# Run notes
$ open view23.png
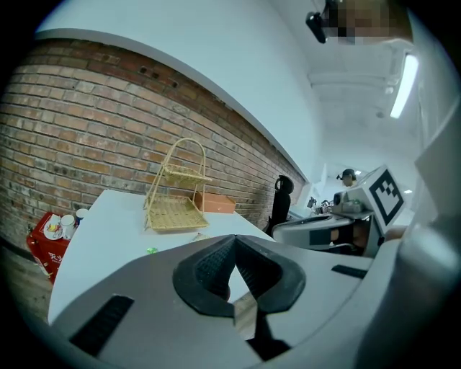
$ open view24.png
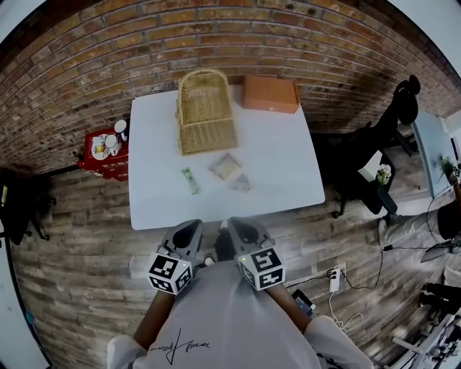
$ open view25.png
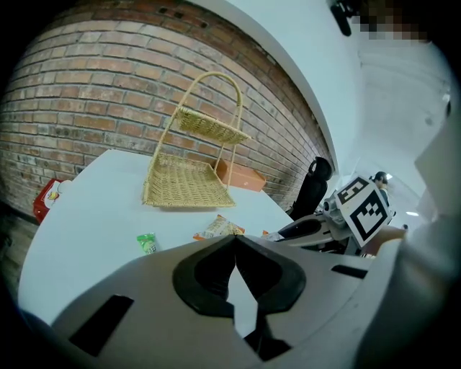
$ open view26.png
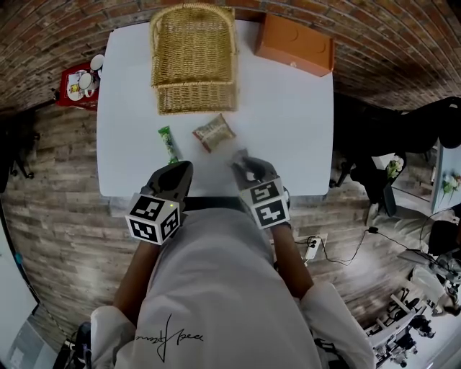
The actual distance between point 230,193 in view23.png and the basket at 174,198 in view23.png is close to 19.3 inches.
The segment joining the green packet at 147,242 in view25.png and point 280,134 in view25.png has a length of 33.0 inches.
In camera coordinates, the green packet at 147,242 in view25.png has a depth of 5.6 inches.
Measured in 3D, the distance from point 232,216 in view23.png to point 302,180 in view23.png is 87.8 inches.
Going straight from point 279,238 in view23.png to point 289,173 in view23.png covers 67.7 inches.
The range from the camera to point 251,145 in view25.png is 24.8 inches.
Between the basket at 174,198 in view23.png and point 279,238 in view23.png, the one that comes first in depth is point 279,238 in view23.png.
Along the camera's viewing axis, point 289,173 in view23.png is 63.3 inches out.
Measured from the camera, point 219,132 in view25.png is 8.0 inches away.
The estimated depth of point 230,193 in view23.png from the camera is 36.2 inches.
